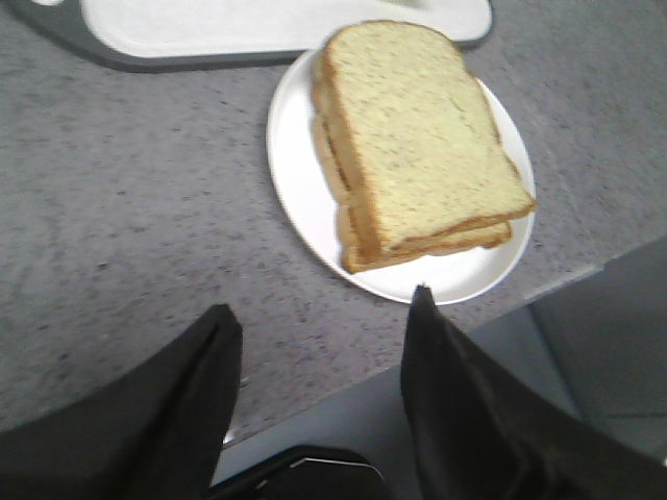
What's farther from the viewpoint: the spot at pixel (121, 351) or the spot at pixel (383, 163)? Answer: the spot at pixel (383, 163)
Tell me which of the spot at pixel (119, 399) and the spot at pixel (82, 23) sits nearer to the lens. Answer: the spot at pixel (119, 399)
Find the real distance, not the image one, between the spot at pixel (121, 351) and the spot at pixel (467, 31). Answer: 13.1 in
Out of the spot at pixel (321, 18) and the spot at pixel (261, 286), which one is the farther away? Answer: the spot at pixel (321, 18)
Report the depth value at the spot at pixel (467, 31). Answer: 15.7 in
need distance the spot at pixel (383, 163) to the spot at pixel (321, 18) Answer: 5.1 in
